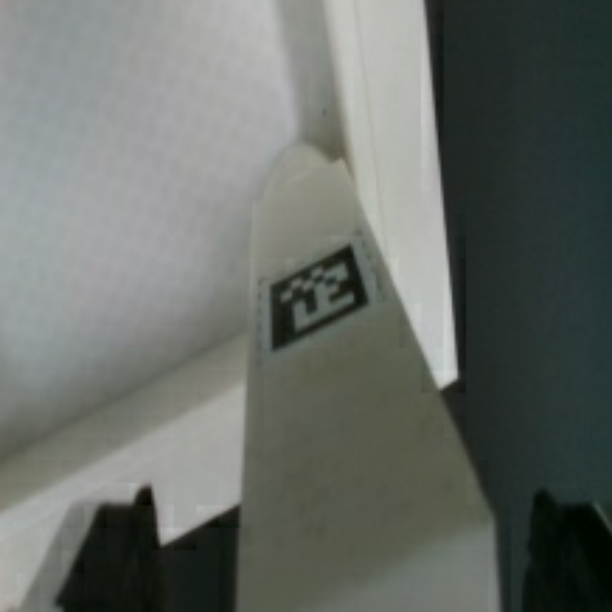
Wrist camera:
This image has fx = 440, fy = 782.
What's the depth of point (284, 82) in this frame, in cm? 16.5 cm
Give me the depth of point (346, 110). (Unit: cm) 14.4 cm
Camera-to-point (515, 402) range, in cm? 20.8 cm
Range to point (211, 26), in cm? 15.9 cm
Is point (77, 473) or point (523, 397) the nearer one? Point (77, 473)
